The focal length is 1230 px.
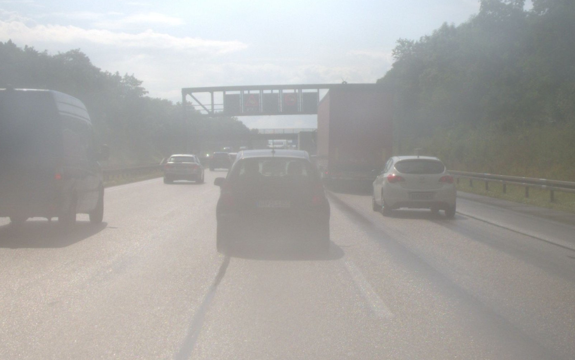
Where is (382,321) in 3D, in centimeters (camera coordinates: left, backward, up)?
(-86, -1116, -127)

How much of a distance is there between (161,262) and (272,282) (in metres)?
2.95

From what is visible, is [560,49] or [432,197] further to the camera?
[560,49]

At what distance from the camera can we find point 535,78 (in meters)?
79.7

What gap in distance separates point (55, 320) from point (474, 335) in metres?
3.72

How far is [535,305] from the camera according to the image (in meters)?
12.5

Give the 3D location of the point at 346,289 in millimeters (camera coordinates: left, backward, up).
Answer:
(-646, -13584, -1195)

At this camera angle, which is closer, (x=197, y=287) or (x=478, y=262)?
(x=197, y=287)

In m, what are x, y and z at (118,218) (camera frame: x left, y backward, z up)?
(3.79, -27.72, -0.85)

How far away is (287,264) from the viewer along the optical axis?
657 inches

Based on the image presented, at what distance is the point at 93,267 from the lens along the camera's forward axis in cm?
1605

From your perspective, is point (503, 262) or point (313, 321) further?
point (503, 262)

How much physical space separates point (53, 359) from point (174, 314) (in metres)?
2.83

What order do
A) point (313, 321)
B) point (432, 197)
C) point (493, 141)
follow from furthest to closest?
1. point (493, 141)
2. point (432, 197)
3. point (313, 321)

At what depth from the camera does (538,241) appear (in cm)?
2137

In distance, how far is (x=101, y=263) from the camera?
16859 mm

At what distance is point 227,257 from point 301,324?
689cm

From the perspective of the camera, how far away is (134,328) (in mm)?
10756

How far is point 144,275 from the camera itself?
1550 cm

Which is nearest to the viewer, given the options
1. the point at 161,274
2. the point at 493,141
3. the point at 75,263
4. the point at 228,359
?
the point at 228,359

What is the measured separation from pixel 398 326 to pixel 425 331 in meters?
0.24

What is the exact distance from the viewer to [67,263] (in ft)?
55.1

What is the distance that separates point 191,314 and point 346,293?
2352 millimetres
